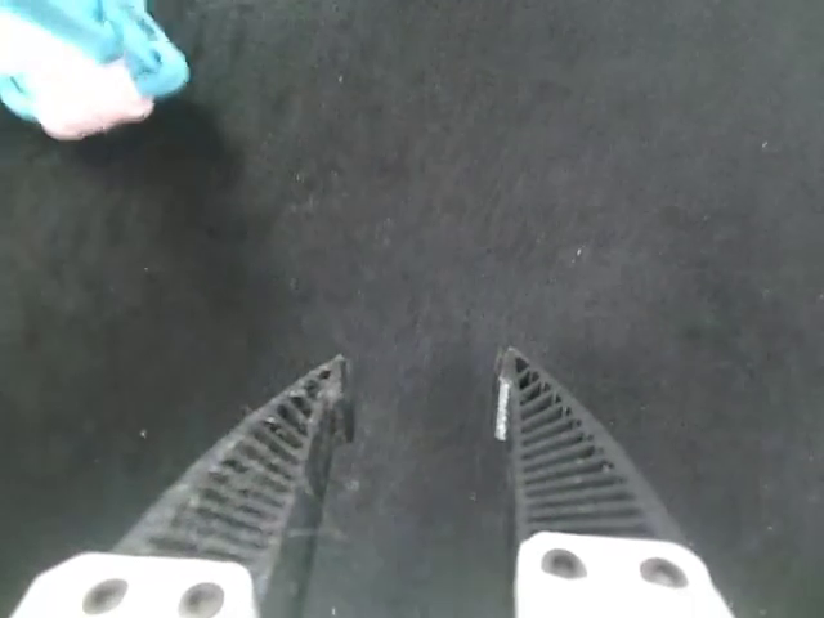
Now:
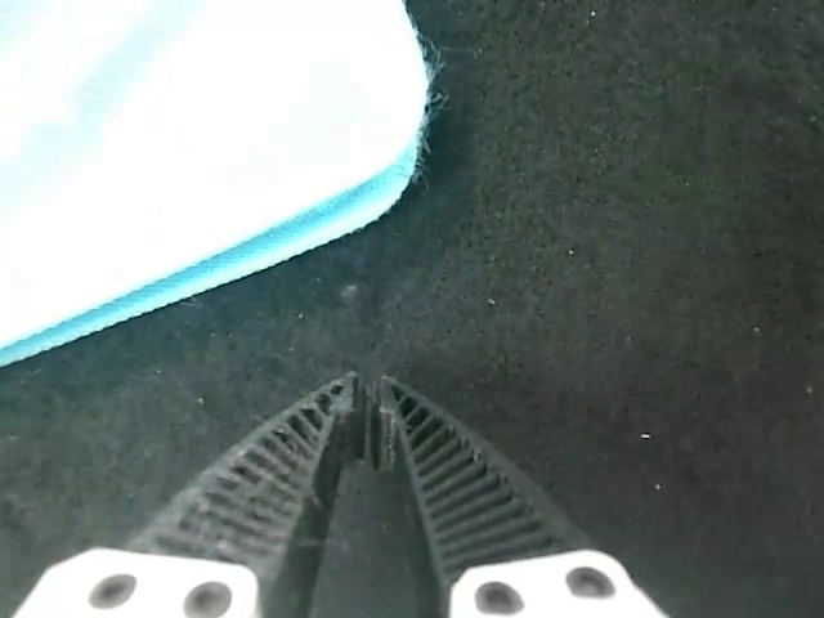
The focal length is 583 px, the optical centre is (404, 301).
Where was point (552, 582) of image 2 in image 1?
on the gripper
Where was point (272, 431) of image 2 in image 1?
on the gripper
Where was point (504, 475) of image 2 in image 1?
on the gripper
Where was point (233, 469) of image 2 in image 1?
on the gripper
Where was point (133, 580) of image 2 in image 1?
on the gripper
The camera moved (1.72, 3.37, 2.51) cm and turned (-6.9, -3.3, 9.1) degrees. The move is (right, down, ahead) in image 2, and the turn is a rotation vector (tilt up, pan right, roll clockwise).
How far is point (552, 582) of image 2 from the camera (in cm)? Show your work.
In image 1: it moves with the camera, so can't triangulate
Estimated depth ≈ 7.7 cm
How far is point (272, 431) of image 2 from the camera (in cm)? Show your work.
In image 1: it moves with the camera, so can't triangulate
Estimated depth ≈ 11.1 cm
